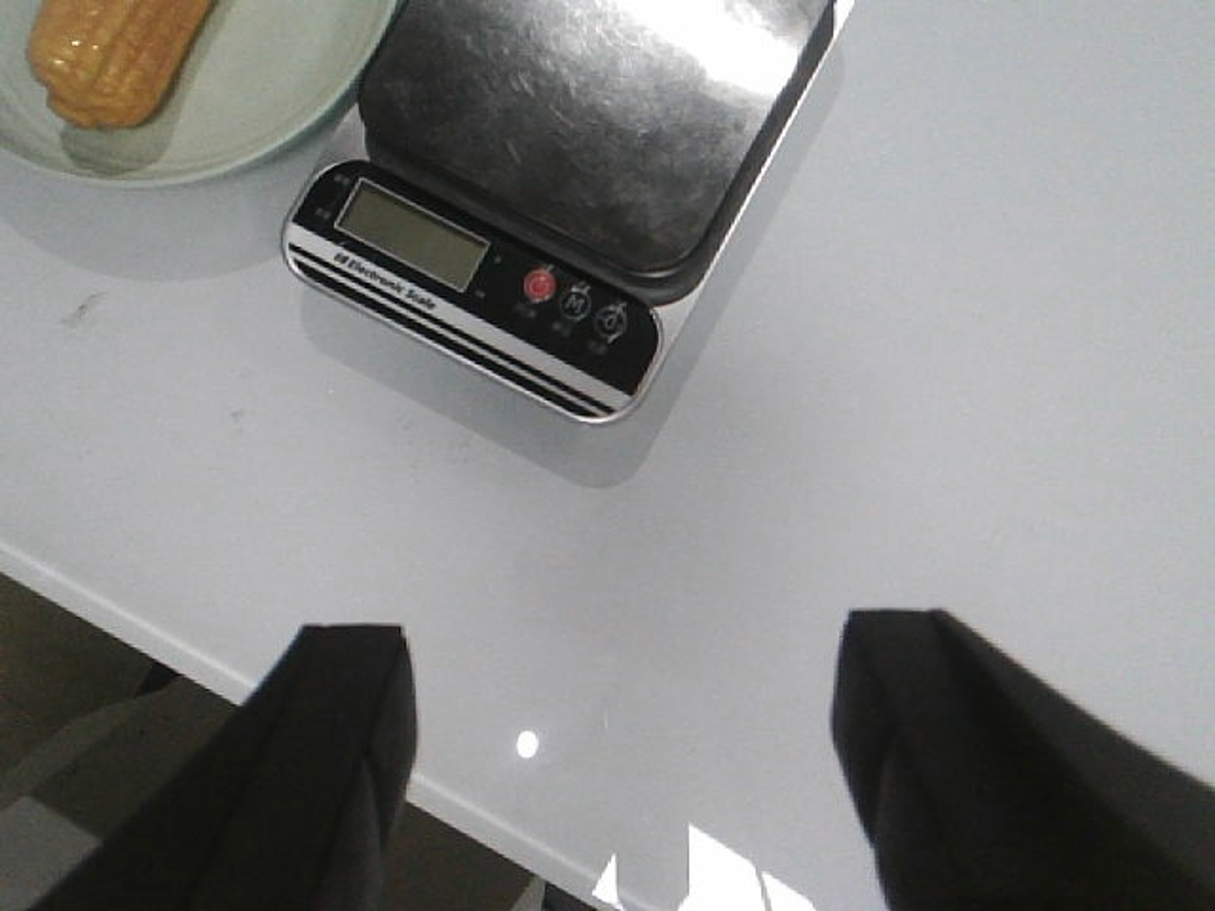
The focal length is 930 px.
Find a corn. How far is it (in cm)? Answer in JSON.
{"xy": [107, 57], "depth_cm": 33.4}
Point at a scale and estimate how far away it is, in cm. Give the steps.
Location: (528, 204)
Edge pixels: (381, 44), (731, 226)
Apparent size = √((731 − 381)² + (226 − 44)²) = 394 px
Physical size ≈ 14.1 cm
Distance = focal length × physical size / apparent size = 930 × 14.1 / 394 = 33.3 cm
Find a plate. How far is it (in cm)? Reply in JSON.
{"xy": [272, 65], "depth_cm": 37.0}
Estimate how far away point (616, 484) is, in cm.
34.8
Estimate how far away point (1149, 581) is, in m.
0.337
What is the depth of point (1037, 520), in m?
0.341
